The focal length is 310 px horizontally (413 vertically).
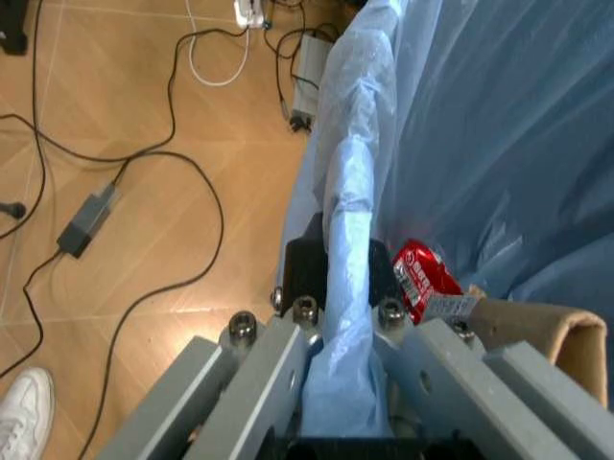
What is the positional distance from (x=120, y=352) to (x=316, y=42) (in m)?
0.945

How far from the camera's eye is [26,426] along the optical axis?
2.186 feet

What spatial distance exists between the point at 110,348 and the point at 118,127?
49.0 cm

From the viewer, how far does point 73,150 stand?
89.7 cm

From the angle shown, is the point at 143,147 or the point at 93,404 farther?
the point at 143,147

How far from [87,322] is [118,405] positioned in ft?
0.584

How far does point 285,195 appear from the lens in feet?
3.156

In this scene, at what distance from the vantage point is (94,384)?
74.9cm

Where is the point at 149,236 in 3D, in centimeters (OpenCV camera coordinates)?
(-44.1, 1.3, 86.8)

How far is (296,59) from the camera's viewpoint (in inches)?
44.57

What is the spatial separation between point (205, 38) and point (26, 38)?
53.3 cm

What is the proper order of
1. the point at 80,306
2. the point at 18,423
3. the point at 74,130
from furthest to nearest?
the point at 74,130, the point at 80,306, the point at 18,423

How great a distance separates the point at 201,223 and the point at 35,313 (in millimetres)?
430

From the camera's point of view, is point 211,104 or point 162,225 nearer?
point 162,225

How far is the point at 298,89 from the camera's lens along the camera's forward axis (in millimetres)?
1043

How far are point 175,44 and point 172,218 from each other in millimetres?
482

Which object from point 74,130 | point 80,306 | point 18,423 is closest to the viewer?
point 18,423

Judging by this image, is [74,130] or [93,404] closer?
[93,404]

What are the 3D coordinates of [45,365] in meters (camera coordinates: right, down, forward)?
(-0.629, 0.245, 0.741)

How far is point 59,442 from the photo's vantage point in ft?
2.319

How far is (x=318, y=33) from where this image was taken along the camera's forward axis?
3.869ft

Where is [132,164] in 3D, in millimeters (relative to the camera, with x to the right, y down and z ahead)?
(-515, -145, 917)

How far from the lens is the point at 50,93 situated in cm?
93.4
